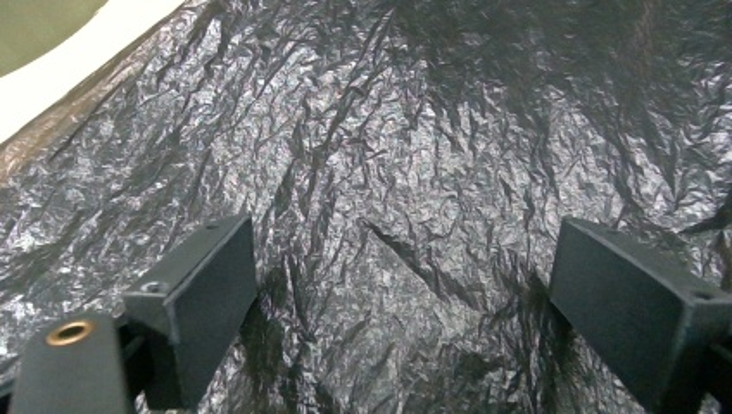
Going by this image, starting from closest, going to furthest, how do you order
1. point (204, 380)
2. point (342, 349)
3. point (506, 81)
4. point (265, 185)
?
point (204, 380), point (342, 349), point (265, 185), point (506, 81)

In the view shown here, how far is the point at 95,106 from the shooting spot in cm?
12.9

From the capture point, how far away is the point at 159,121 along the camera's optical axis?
0.415 feet

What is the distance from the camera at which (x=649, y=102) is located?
0.434 ft

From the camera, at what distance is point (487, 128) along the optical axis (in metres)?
0.126

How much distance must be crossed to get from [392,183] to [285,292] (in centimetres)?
4.5

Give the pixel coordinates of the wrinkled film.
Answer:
(406, 173)

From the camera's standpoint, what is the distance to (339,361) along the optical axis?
3.61 inches

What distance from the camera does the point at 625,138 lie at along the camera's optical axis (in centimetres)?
12.4

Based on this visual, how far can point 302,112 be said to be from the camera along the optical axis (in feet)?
0.423

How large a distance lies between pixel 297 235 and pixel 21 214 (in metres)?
0.081

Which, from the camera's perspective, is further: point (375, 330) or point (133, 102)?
point (133, 102)

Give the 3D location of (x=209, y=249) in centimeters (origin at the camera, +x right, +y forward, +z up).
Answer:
(-2.9, 6.9, -0.8)

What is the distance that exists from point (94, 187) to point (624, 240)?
0.457 feet

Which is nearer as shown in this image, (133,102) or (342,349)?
(342,349)

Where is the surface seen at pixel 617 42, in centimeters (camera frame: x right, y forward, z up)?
(10.0, 14.8, 6.5)

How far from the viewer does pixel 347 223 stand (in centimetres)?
11.0

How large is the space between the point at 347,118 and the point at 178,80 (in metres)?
0.064
